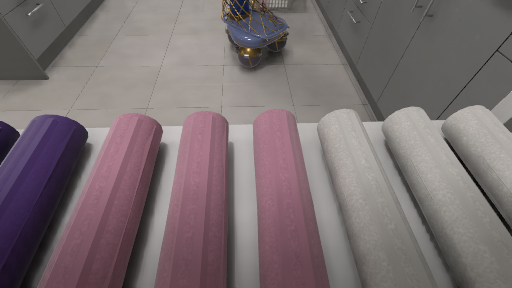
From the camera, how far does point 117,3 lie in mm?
2650

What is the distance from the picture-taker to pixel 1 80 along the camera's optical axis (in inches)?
69.32

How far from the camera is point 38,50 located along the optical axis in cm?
169.7

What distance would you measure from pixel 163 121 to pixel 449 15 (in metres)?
1.533

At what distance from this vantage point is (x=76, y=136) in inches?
11.90

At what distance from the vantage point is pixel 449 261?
23.1 centimetres

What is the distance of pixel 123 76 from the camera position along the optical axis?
1830 millimetres

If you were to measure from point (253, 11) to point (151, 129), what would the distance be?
204.7 cm

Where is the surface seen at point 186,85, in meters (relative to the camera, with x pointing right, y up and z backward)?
(-0.517, 0.435, -1.782)

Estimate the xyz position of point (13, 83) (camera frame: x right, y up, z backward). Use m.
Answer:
(-1.764, 0.440, -1.743)

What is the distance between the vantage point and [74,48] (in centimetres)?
205.7

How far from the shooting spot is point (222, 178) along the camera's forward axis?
259 millimetres

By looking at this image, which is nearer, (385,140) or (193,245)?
(193,245)

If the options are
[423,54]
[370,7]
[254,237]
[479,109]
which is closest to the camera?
[254,237]

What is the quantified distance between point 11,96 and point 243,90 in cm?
160.2

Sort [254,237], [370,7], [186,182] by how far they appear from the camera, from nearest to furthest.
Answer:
[186,182]
[254,237]
[370,7]

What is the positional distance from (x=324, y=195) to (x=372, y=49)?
1.525 m

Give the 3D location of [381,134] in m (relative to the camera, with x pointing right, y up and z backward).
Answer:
(0.190, 0.014, -0.362)

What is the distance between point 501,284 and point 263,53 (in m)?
2.102

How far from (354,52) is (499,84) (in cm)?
108.6

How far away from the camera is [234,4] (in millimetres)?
1813

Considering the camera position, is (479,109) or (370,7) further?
(370,7)

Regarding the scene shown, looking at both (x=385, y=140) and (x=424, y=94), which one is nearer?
(x=385, y=140)
